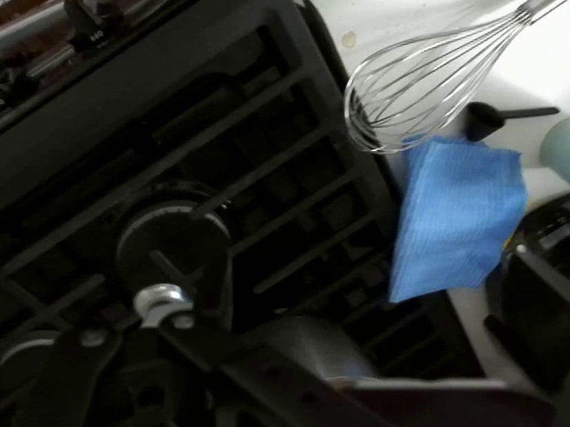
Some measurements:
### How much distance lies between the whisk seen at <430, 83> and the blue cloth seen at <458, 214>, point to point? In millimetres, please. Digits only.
126

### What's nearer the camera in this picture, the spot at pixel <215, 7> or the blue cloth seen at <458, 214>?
spot at pixel <215, 7>

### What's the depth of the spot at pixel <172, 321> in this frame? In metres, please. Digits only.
0.115

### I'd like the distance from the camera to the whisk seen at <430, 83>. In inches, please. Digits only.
17.3

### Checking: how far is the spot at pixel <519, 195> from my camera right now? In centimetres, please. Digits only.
50.6

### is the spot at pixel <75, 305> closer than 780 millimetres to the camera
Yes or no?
yes

